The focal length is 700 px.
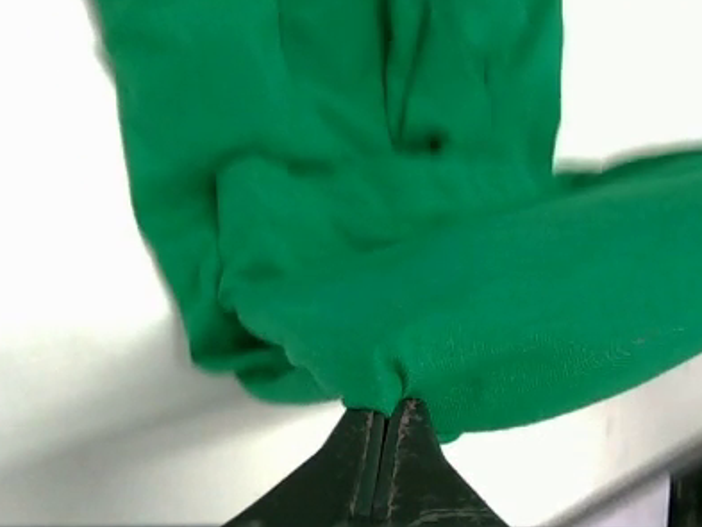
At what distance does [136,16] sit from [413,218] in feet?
0.43

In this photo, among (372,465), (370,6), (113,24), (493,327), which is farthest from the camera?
(370,6)

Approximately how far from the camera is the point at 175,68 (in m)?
0.27

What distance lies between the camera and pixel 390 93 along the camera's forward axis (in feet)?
1.03

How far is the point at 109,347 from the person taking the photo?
27.0 cm

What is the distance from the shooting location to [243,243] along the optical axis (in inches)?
10.90

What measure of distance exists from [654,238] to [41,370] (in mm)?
213

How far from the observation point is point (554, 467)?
394mm

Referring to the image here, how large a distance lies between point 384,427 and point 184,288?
6.85 inches

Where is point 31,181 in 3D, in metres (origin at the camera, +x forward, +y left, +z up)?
(0.254, 0.109, 0.027)

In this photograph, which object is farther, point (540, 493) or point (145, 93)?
point (540, 493)

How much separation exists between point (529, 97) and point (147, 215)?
0.626 ft

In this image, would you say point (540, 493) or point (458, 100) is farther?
point (540, 493)

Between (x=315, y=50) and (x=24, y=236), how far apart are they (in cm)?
13.2

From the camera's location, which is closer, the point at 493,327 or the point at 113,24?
the point at 493,327

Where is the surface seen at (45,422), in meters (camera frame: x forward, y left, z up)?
(0.261, 0.111, -0.058)

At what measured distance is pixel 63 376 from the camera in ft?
0.86

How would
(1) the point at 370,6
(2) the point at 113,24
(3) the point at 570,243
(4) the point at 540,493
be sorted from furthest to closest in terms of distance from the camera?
1. (4) the point at 540,493
2. (1) the point at 370,6
3. (2) the point at 113,24
4. (3) the point at 570,243

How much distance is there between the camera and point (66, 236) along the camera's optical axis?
26.1 cm

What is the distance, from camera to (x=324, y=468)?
0.10 m

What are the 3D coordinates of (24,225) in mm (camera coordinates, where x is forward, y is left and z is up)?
(254, 112, 12)

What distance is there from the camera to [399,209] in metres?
0.31

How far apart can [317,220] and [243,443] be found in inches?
3.93
